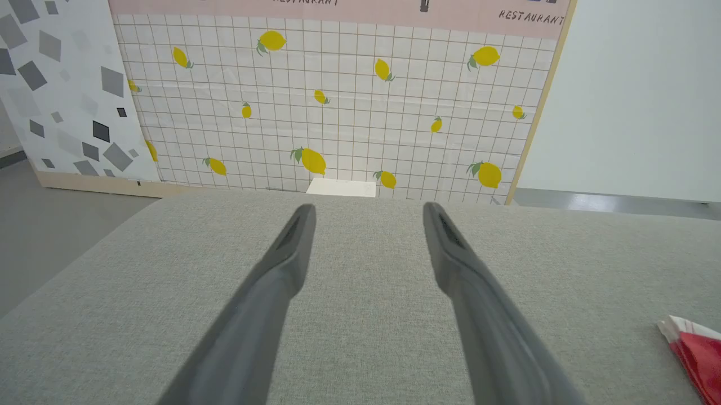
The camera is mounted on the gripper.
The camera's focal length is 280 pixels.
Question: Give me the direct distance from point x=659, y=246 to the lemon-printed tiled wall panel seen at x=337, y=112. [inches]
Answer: About 28.9 inches

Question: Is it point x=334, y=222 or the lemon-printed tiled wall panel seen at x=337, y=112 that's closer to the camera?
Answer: Point x=334, y=222

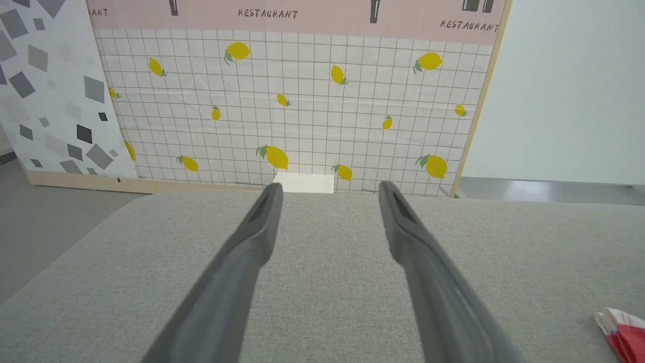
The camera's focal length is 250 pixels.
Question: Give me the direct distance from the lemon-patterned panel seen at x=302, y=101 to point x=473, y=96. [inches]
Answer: About 21.5 inches

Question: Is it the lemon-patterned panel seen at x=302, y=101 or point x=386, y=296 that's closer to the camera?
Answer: Point x=386, y=296

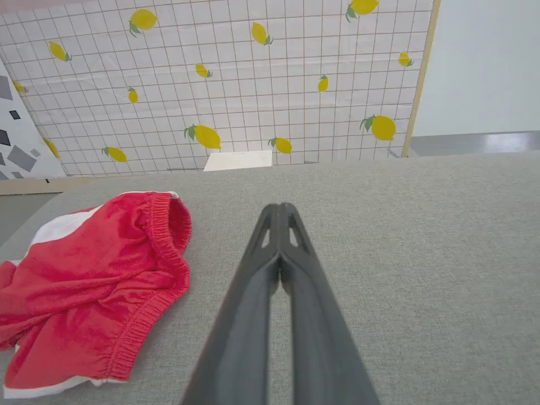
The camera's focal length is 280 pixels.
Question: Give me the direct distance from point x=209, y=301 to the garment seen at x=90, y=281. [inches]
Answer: About 3.7 inches

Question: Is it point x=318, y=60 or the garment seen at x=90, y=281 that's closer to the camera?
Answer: The garment seen at x=90, y=281

